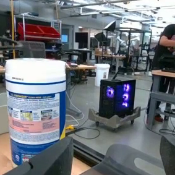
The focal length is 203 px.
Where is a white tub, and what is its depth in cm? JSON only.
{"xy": [35, 108], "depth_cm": 34.7}
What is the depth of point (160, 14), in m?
4.916
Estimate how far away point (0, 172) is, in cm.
39.1
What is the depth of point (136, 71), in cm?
495.8
